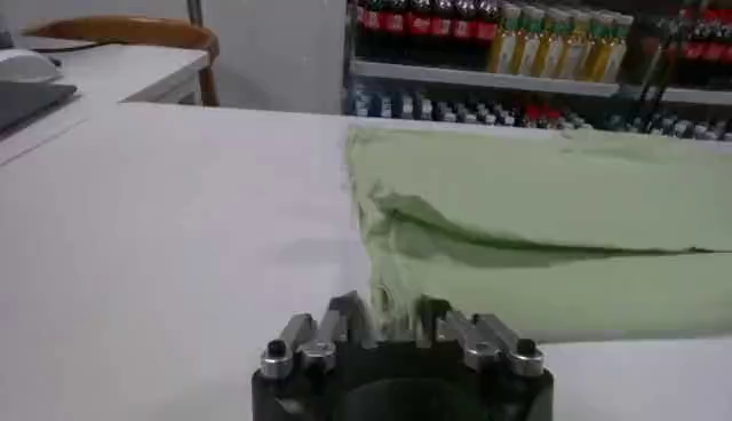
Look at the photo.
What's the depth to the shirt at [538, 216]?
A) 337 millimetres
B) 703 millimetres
A

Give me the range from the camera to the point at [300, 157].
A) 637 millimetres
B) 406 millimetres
B

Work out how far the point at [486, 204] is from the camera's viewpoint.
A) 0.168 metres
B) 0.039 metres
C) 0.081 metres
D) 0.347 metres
D

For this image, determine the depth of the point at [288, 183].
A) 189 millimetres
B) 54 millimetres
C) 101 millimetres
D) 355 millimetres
D

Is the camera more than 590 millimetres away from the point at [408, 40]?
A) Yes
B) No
A

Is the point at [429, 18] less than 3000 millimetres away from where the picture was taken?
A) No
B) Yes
B

